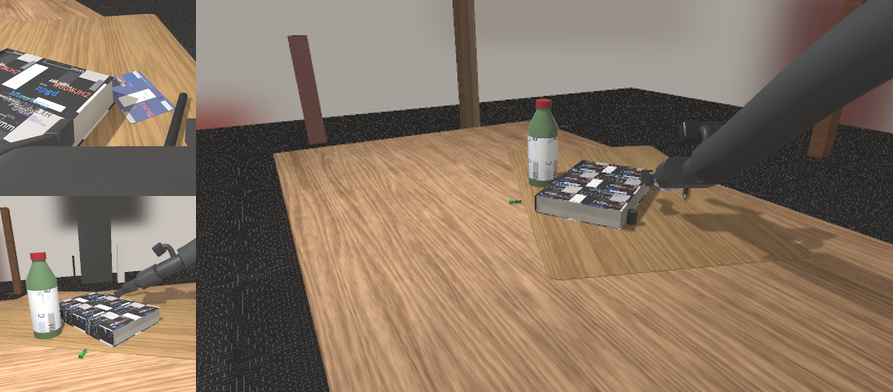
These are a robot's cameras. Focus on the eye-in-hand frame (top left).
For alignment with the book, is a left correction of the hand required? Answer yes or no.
Yes

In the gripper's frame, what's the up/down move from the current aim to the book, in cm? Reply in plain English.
Moving 1.5 cm up aligns it.

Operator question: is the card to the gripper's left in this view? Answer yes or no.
No

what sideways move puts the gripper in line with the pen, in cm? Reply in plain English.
About 4.4 cm right, I think.

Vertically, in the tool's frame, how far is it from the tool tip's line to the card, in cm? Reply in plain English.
Moving 0.8 cm up aligns it.

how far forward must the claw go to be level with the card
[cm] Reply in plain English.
Looks like 9.1 cm.

